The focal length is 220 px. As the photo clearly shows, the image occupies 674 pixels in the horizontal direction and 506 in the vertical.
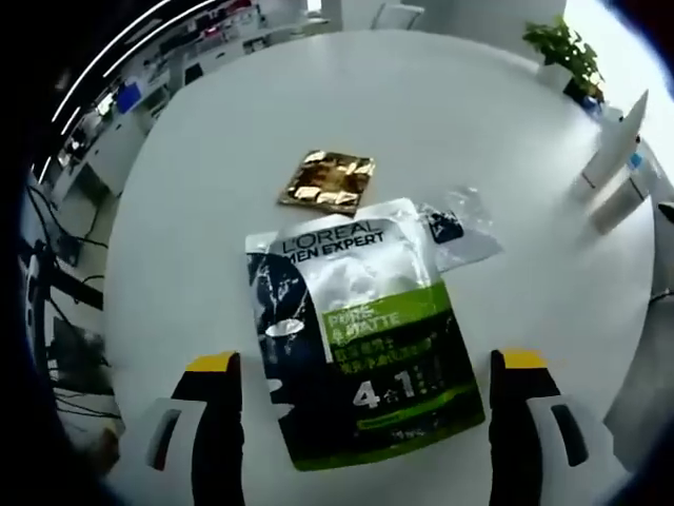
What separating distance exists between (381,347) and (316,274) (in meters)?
0.06

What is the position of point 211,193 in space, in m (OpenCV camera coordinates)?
(-0.142, -0.063, 0.173)

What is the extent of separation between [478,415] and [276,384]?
125 mm

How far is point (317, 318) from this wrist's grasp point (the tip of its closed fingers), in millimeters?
27

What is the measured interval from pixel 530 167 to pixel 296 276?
267 mm

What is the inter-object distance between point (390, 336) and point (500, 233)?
11.7cm

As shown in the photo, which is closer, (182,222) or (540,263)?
(540,263)

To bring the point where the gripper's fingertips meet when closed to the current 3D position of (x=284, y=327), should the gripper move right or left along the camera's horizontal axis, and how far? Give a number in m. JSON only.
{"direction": "left", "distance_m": 0.041}

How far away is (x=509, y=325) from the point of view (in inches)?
4.80

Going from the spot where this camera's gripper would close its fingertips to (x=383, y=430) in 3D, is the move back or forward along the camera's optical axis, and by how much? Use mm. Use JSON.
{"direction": "back", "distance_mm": 26}

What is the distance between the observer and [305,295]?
131 millimetres

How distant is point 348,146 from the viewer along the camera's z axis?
0.19m

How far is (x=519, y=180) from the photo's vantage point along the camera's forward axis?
174 millimetres

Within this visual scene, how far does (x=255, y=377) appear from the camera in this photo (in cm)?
11.3

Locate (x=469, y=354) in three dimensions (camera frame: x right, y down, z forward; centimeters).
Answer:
(6.8, 5.9, 11.7)

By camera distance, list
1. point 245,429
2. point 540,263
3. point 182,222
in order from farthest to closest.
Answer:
1. point 182,222
2. point 540,263
3. point 245,429

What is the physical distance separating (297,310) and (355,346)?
40 mm

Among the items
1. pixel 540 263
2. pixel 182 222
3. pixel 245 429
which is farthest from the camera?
pixel 182 222

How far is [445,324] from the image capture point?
0.12m

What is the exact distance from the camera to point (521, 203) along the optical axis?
0.16 metres

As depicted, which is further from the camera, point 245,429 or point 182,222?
point 182,222

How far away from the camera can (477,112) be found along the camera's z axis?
22.6cm

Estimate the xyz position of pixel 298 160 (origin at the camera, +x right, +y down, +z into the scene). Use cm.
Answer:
(-5.4, -8.9, 18.3)

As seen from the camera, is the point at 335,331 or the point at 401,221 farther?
the point at 401,221

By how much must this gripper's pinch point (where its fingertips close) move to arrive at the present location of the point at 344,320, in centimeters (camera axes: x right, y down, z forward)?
(-0.5, -1.5, 0.0)

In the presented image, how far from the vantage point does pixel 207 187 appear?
0.18 meters

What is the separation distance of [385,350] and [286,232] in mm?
102
